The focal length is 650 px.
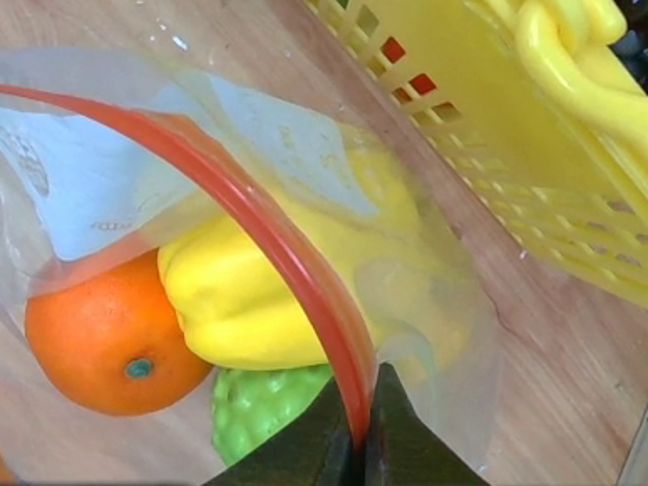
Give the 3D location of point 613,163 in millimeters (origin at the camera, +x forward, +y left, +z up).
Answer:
(139, -64, 18)

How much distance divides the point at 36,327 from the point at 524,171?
190 mm

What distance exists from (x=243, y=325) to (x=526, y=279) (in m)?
0.211

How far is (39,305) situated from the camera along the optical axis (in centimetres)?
24.3

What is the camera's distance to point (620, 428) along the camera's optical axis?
38.2 cm

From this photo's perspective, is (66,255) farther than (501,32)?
Yes

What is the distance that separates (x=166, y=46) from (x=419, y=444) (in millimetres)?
302

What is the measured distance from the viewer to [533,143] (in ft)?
0.688

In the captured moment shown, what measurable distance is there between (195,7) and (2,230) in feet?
0.560

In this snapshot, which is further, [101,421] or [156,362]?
[101,421]

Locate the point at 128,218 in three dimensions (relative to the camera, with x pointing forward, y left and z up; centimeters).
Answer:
(21.7, 6.2, 0.7)

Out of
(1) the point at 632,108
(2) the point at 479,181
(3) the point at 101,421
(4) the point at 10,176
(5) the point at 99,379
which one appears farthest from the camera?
(3) the point at 101,421

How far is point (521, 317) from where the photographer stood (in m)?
0.373

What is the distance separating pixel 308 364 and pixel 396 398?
123 millimetres

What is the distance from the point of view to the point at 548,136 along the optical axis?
0.194 m

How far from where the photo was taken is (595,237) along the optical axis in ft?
0.757

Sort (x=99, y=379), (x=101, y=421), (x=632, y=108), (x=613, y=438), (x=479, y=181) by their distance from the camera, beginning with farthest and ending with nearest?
(x=613, y=438) → (x=101, y=421) → (x=479, y=181) → (x=99, y=379) → (x=632, y=108)

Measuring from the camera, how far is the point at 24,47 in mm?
337

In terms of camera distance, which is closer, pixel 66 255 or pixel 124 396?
pixel 66 255

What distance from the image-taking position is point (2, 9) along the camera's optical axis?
0.341m

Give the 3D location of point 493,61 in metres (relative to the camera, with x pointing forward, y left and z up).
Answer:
(0.184, -0.048, 0.051)

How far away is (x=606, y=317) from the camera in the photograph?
0.379 meters

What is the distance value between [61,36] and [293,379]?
21.8 centimetres
